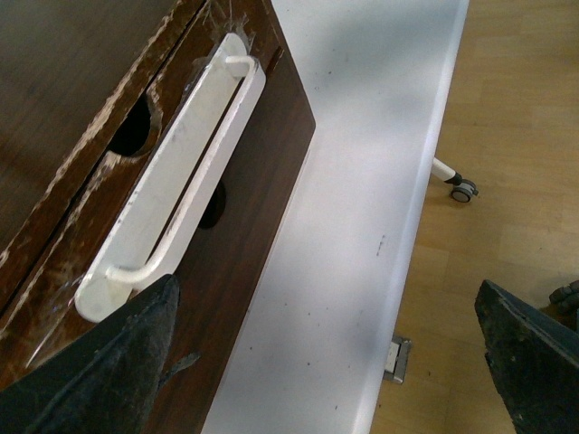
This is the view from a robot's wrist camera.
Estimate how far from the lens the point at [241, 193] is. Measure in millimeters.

Around 282 mm.

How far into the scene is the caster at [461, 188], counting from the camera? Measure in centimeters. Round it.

Around 104 cm.

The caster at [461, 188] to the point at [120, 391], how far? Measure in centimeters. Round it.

Around 111 cm.

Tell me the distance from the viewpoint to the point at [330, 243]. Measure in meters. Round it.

Around 0.33 m.

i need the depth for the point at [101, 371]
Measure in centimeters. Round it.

Around 7 cm.

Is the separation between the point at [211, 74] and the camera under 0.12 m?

No.

